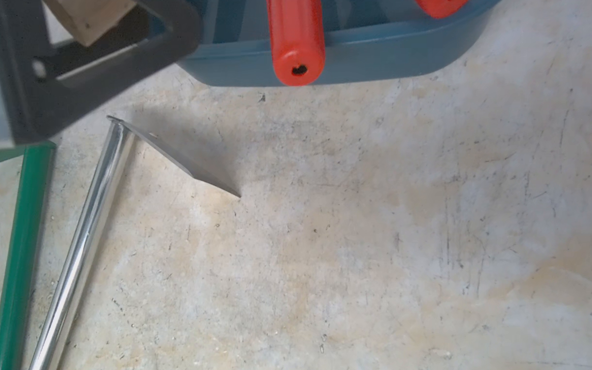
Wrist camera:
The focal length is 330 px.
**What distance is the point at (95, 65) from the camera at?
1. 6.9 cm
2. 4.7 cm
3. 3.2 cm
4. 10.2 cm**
4

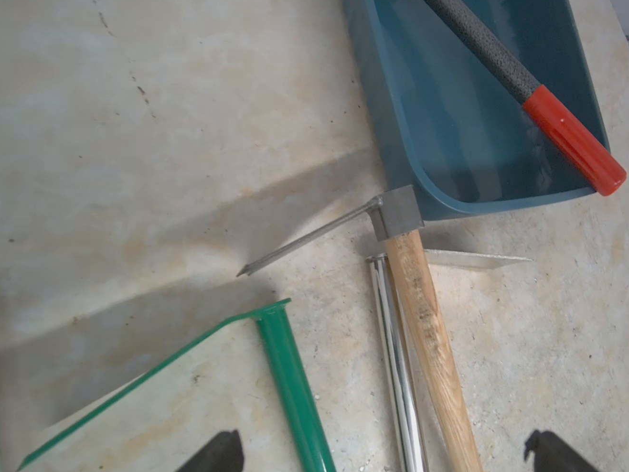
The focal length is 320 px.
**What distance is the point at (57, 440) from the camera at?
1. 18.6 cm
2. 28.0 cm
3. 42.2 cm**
1

